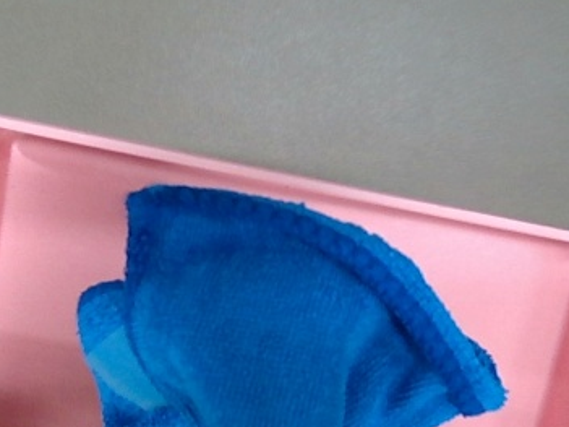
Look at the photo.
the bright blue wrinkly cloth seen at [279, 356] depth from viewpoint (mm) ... 138
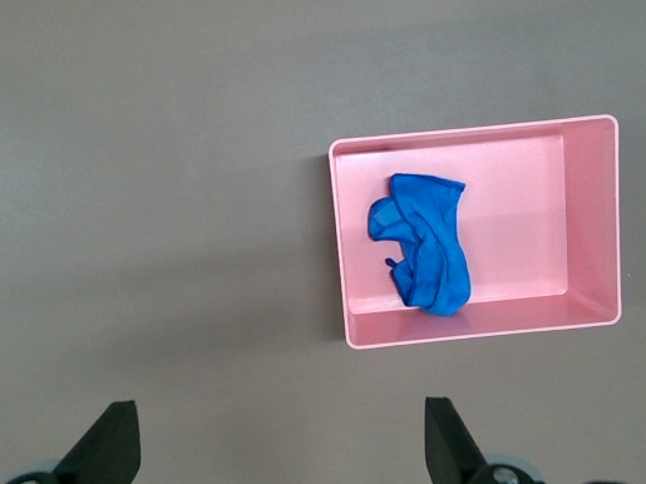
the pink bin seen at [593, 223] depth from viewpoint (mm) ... 587
